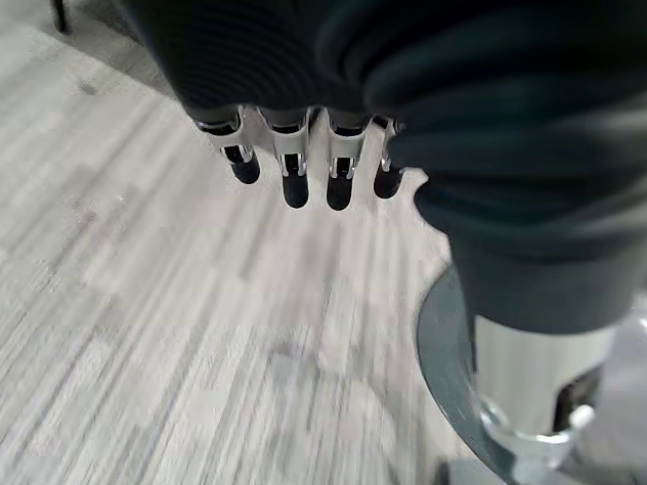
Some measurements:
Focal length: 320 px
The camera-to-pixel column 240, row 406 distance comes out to 53.5 cm.
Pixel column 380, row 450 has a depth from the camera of 61.5 cm.
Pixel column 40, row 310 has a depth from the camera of 47.4 cm.
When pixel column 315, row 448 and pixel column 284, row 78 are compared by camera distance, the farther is pixel column 315, row 448.
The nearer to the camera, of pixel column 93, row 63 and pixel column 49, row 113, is pixel column 49, row 113.
